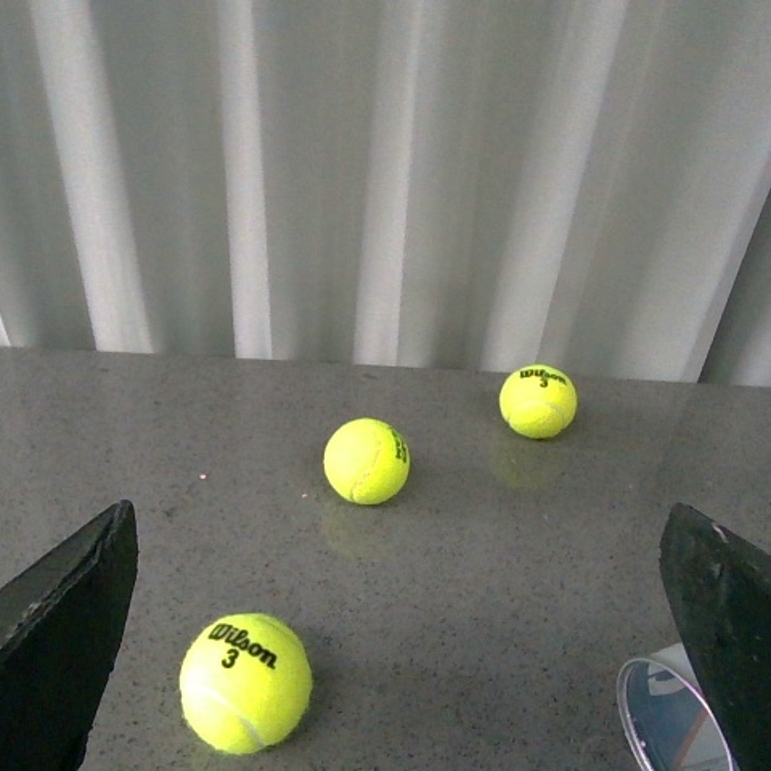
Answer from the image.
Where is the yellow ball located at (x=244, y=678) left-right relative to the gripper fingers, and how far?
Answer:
That's 5.3 cm to the left.
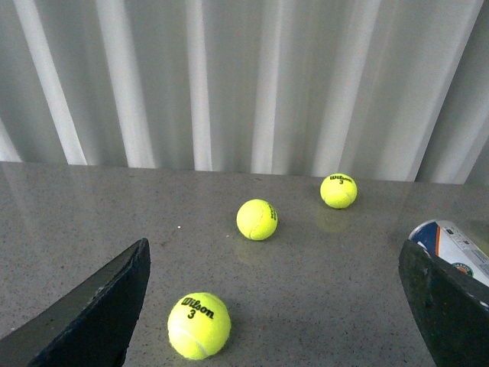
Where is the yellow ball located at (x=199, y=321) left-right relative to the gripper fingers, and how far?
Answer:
That's 5.4 cm to the left.
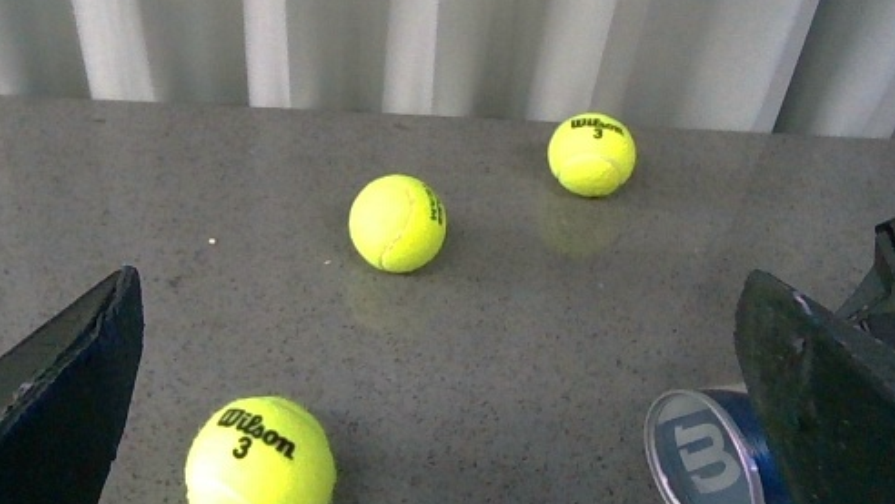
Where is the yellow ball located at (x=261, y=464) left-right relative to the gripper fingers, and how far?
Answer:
That's 5.4 cm to the left.
